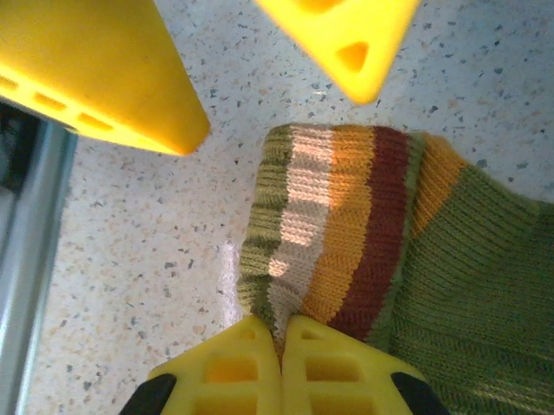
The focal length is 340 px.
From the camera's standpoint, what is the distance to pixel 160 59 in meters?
0.099

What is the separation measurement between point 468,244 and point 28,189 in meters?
0.221

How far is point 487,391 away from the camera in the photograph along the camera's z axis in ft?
0.299

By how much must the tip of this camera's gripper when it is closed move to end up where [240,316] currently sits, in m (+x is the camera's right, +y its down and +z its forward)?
(-0.015, 0.005, 0.032)

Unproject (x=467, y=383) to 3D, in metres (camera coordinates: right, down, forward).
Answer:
(0.052, 0.048, 0.093)

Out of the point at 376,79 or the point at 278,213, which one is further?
the point at 278,213

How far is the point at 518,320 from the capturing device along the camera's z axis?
0.094m

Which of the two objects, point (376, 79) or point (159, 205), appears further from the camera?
point (159, 205)

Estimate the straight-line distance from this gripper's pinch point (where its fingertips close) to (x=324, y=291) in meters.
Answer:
0.017

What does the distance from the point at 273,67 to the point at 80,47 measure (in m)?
0.095

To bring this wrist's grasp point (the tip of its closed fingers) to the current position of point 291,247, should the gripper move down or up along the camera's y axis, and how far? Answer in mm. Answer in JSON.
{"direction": "up", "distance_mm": 24}

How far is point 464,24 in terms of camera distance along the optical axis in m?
0.135

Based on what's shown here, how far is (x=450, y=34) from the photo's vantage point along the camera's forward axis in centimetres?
13.6

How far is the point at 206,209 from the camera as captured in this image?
0.146 m

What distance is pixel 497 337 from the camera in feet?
0.309

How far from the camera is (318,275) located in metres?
0.097

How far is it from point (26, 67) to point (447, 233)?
11.7cm

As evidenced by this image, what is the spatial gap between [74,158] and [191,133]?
118 millimetres

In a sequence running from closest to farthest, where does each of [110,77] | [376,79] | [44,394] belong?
[376,79], [110,77], [44,394]

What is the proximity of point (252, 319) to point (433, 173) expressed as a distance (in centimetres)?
6.8

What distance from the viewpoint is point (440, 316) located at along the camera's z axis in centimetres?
10.0

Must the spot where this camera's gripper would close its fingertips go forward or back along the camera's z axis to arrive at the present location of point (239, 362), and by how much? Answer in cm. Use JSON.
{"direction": "back", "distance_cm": 2.2}

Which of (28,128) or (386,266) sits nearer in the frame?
(386,266)

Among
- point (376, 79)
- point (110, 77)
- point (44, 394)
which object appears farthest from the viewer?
point (44, 394)

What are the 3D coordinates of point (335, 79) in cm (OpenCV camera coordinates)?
(0.9, -2.1, 5.3)

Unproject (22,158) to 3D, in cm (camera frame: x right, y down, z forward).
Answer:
(-15.3, -3.1, 20.0)

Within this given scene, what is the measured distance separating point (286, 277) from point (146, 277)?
76 mm
